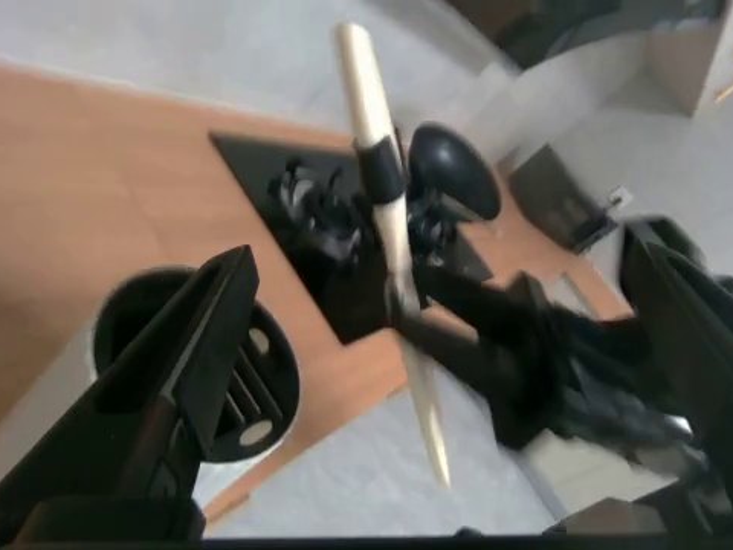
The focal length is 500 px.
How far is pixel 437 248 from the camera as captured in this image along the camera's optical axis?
3.413 feet

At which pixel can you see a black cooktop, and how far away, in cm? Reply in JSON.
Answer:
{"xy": [278, 168], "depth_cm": 90.3}

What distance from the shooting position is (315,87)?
38.69 inches

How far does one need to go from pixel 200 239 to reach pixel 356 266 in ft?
0.996

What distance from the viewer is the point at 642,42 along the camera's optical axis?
1.497 m

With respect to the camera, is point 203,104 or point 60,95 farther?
point 203,104

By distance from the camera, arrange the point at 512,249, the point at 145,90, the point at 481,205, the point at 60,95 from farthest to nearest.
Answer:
the point at 512,249
the point at 481,205
the point at 145,90
the point at 60,95

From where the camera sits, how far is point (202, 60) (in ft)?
2.612

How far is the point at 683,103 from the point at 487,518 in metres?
1.742

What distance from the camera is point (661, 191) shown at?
170.8 cm

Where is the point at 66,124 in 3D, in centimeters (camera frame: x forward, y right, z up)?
(62.2, -36.0, 18.1)

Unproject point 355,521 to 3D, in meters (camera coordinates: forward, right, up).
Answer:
(1.580, -0.034, -0.794)

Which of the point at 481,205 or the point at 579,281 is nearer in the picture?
the point at 481,205

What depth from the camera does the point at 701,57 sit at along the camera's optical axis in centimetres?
115.4

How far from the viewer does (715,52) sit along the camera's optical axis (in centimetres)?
106.0

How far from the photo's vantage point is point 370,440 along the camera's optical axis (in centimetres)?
179.5

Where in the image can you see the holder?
(55,413)

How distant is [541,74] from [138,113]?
109.3 centimetres

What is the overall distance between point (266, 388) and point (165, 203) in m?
0.424
